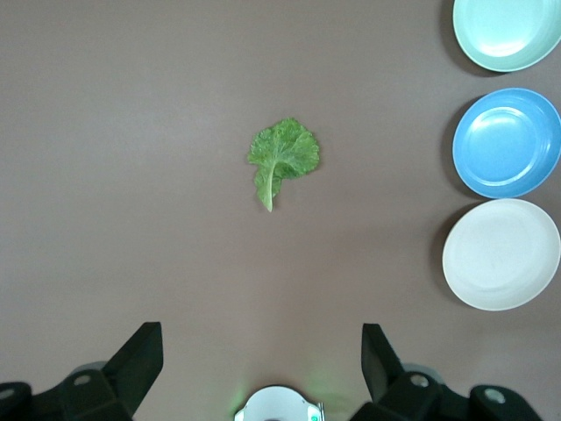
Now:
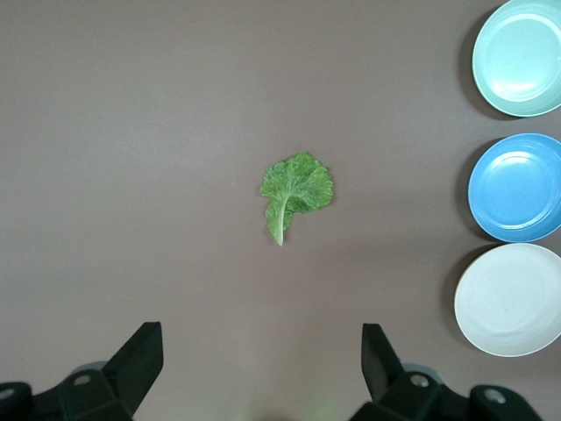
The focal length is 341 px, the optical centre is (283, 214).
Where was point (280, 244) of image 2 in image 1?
[269, 210]
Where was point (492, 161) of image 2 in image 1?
[475, 119]
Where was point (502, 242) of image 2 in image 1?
[488, 199]
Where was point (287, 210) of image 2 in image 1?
[276, 177]
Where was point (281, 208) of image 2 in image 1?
[269, 175]
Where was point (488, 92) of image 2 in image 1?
[471, 49]
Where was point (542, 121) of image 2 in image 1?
[524, 75]
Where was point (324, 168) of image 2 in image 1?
[309, 133]
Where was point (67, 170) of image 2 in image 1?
[58, 147]
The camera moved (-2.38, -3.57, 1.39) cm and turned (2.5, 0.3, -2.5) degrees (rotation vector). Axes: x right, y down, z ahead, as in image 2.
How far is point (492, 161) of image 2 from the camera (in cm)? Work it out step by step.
Same point in image 1: (475, 119)
Lens distortion: small
Corrected for the turn = (475, 119) rotated by (-2.5, -0.3, 2.5) degrees = (474, 143)
Disparity in x = 474 - 492 = -18 px
Pixels from centre = 474 - 283 = 191 px
Depth = (focal length * move right - pixels from centre * move ahead) / disparity = (341 * (-2.38) - 191 * 1.39) / (-18) = (-811.58 - 265.49) / (-18) = -1077.07 / (-18) = 59.8 cm
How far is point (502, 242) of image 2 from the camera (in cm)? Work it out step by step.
Same point in image 1: (488, 199)
Lens distortion: small
Corrected for the turn = (488, 199) rotated by (-2.5, -0.3, 2.5) degrees = (486, 223)
Disparity in y = 223 - 242 = -19 px
Pixels from centre = 223 - 214 = 9 px
Depth = (focal length * move down - pixels from centre * move ahead) / disparity = (341 * (-3.57) - 9 * 1.39) / (-19) = (-1217.37 - 12.51) / (-19) = -1229.88 / (-19) = 64.7 cm
